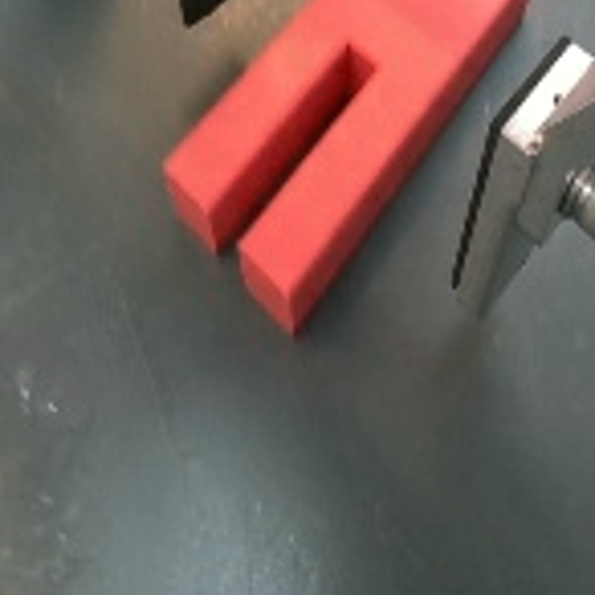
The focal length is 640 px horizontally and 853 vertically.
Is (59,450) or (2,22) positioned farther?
(2,22)

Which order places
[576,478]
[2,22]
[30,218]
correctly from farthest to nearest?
[2,22] → [30,218] → [576,478]

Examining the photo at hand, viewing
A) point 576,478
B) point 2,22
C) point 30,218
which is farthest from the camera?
point 2,22

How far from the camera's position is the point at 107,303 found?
15.2cm

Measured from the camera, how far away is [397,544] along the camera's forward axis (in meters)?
0.13

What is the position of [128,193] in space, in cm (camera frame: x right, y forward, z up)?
(-4.3, 16.3, 2.0)

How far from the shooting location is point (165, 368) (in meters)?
0.15

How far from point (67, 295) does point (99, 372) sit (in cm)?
1.8

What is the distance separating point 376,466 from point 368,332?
0.02 meters

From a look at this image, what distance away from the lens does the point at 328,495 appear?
135mm

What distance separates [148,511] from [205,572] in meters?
0.02

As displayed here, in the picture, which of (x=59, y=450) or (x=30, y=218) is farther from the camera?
(x=30, y=218)

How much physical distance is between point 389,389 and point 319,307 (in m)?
0.02

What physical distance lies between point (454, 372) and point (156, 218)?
0.08 meters

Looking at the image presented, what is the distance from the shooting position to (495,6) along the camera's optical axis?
0.521ft

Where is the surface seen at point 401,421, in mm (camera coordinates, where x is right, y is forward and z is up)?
(22, 139, -20)

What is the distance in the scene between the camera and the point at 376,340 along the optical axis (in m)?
0.15

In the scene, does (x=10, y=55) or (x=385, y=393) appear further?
(x=10, y=55)

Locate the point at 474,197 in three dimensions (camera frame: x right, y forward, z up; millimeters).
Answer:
(35, 126, 15)

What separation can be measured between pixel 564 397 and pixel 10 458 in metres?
0.12

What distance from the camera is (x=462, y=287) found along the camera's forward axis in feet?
0.45

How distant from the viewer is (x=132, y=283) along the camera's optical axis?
15.4 cm

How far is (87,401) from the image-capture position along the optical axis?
0.14 meters
